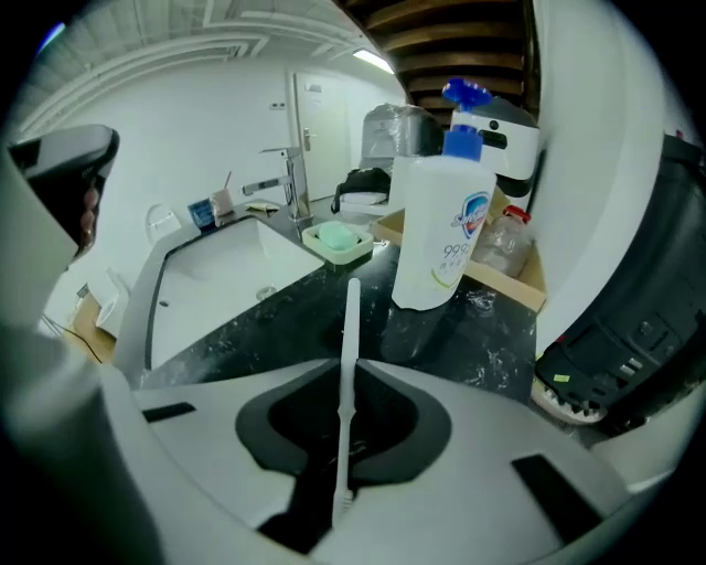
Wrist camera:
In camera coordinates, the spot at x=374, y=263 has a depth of 24.6 centimetres.
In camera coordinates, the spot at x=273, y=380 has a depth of 6.7 centimetres.
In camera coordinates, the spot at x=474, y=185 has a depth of 9.0 centimetres.
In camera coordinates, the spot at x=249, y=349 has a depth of 14.3 centimetres.
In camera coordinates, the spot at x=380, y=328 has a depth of 16.0 centimetres.
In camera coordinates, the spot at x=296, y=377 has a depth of 7.3 centimetres.
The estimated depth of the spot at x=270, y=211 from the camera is 49.7 centimetres.
